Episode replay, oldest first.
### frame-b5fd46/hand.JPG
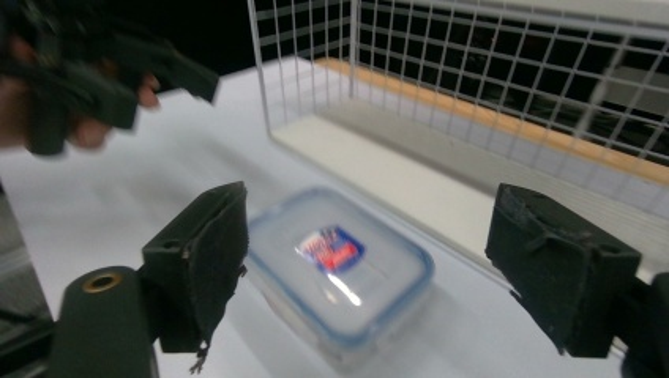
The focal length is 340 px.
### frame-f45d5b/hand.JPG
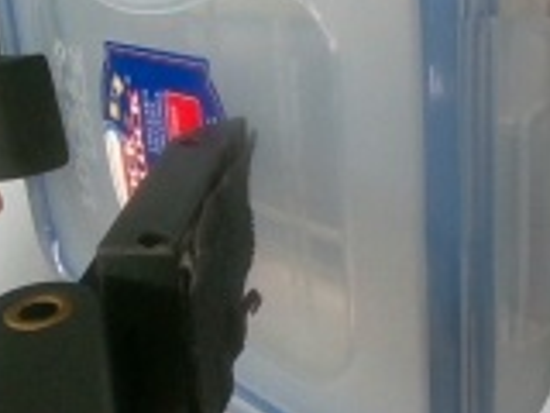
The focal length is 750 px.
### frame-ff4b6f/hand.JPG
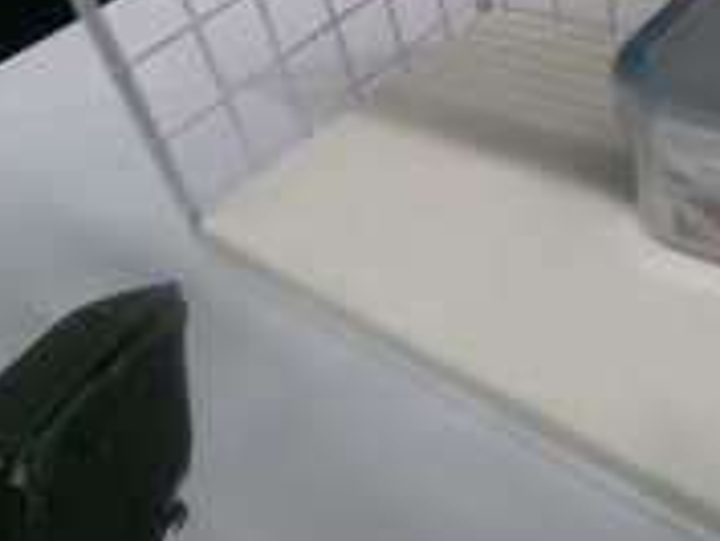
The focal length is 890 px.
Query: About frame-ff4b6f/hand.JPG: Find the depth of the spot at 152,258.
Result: Its depth is about 314 mm.
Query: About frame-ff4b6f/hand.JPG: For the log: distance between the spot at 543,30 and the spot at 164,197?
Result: Somewhere around 158 mm.
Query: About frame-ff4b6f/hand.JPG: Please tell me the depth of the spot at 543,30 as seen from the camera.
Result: That's 338 mm.
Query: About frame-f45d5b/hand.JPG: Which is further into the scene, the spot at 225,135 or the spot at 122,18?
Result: The spot at 122,18.
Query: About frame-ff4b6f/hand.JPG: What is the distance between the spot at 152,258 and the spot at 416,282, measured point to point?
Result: ~110 mm
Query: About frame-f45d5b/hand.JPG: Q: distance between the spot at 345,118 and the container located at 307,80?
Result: Somewhere around 7 mm.
